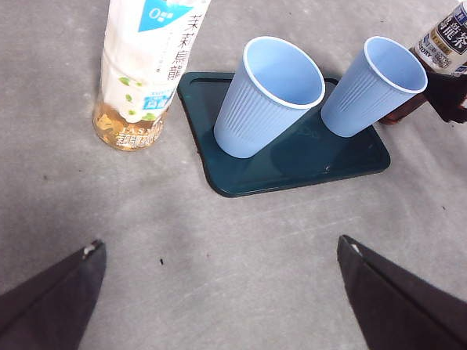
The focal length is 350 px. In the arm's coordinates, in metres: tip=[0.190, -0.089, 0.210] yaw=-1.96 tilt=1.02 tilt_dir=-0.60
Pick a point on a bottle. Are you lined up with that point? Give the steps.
Bottle: pixel (157, 9)
Spot straight below the gripper: (142, 344)
Offset right in the picture ≈ -0.038 m (as if seen from straight overhead; perspective puts the point's pixel right of the landing spot)
Offset up in the picture ≈ 0.155 m
Picture right, in the arm's axes = (cos(yaw), sin(yaw)) = (cos(-1.96), sin(-1.96)) = (-0.379, -0.925)
Picture up, in the arm's axes = (-sin(yaw), cos(yaw)) = (0.925, -0.379)
Move = offset right · picture right + offset up · picture up = -0.038 · (-0.379, -0.925) + 0.155 · (0.925, -0.379) = (0.158, -0.024) m
Target = tip + move = (0.190, -0.089) + (0.158, -0.024) = (0.348, -0.113) m
Distance to move = √(0.158² + (-0.024)²) = 0.160 m
Lined up (within 0.02 m)? 0.160 ≥ 0.02, so no
